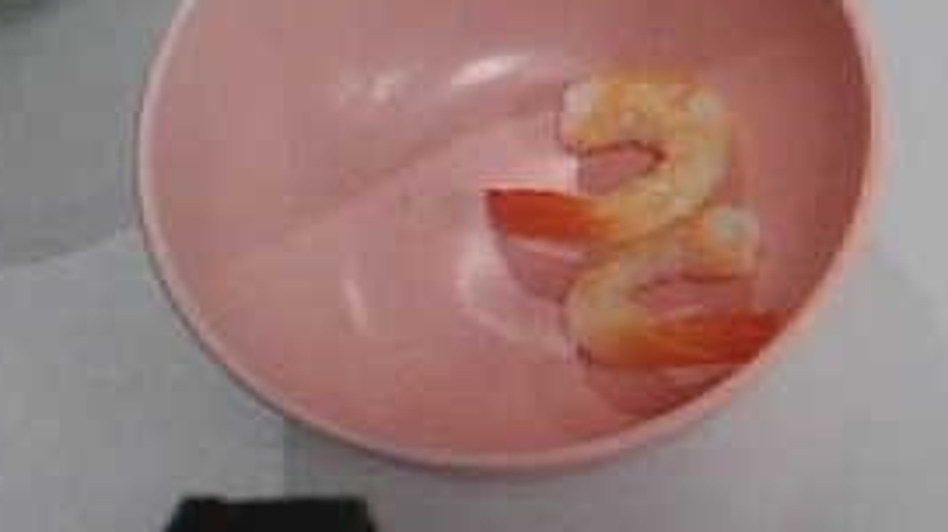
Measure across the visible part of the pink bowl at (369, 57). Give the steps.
Actual size ~ 13.4 cm
Edges: (138, 145), (876, 145)
Size in pixels = 876 - 138 = 738 px
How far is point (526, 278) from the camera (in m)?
0.356
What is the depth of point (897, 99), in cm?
38.6
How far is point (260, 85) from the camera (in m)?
0.340
